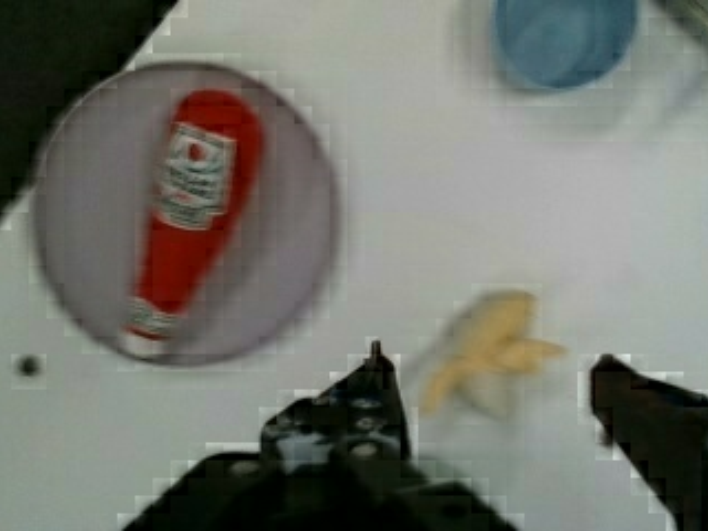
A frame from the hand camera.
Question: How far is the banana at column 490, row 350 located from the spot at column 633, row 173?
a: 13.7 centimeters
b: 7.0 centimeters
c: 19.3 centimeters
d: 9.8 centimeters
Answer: c

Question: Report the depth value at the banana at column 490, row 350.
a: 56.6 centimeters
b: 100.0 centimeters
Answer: a

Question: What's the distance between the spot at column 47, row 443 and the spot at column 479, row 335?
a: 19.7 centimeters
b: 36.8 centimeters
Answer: b

